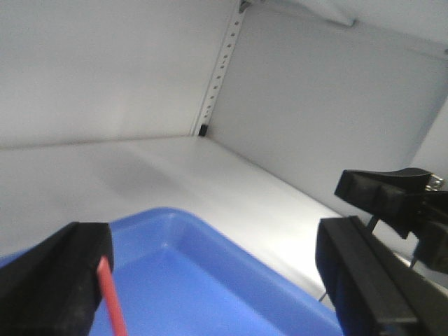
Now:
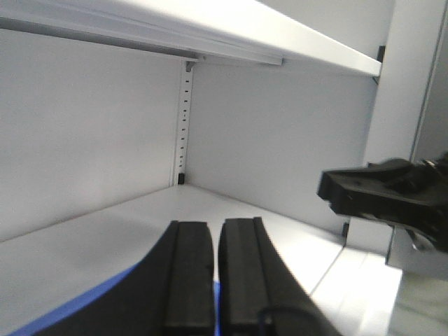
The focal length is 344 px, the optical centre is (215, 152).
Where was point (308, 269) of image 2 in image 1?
hidden
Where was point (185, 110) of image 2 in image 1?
[225, 56]
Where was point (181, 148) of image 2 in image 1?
[211, 98]
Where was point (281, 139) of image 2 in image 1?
[325, 111]
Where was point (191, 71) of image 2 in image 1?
[243, 12]
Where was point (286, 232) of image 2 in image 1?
[307, 212]
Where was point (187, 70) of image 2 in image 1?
[240, 10]
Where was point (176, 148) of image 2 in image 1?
[205, 96]
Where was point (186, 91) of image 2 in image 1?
[232, 34]
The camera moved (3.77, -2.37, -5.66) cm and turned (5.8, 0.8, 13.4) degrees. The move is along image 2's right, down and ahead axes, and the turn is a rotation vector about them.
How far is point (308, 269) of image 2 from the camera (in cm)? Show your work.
In image 1: hidden, so can't triangulate
Depth ≈ 46.8 cm
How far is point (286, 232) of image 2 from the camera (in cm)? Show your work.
In image 1: (307, 212)
Lens distortion: small
Corrected for the turn = (307, 212) rotated by (-5.8, -0.8, -13.4) degrees = (319, 225)
Parallax in x = 319 - 286 = 33 px
Pixels from centre = 319 - 215 = 104 px
Depth = (focal length × move right - pixels from centre × move ahead) / parallax = (344 × 3.77 - 104 × (-5.66)) / 33 = (1296.88 - (-588.64)) / 33 = 1885.52 / 33 = 57.1 cm
